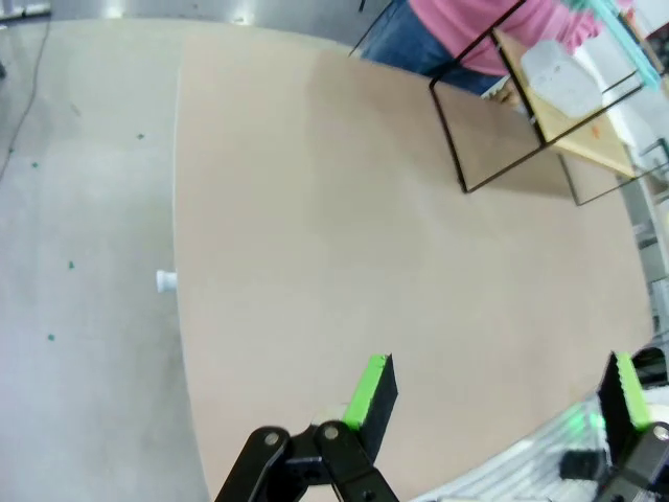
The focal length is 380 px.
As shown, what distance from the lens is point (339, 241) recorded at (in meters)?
0.447

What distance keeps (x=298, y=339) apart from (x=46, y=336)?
3.365 ft

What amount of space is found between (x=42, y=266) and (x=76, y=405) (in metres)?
0.452

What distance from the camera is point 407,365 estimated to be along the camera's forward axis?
44.8cm

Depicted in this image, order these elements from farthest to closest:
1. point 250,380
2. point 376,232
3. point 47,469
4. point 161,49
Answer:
point 161,49, point 47,469, point 376,232, point 250,380

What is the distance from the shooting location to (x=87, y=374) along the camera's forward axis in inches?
36.33

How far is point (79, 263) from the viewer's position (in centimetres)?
99.8

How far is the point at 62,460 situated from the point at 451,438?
113.1cm

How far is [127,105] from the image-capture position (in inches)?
48.35

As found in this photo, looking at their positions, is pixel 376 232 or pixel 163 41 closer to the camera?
pixel 376 232

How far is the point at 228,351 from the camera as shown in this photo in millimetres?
331

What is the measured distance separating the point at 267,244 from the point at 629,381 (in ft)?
1.130

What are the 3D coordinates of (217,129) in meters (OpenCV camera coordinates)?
(-0.143, -0.163, 0.399)

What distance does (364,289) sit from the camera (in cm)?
44.5

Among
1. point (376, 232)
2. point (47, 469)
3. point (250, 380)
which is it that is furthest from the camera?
point (47, 469)

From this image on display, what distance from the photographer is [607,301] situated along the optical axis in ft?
2.864

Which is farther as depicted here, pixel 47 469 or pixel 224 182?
pixel 47 469

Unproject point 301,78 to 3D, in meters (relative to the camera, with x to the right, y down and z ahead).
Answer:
(-0.061, -0.286, 0.512)

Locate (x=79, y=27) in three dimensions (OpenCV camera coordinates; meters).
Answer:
(-1.210, -1.121, 1.170)

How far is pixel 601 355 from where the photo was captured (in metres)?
0.810

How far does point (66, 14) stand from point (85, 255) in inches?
50.08

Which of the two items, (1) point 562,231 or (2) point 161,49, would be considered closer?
(1) point 562,231

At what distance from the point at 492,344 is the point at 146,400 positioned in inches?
38.18
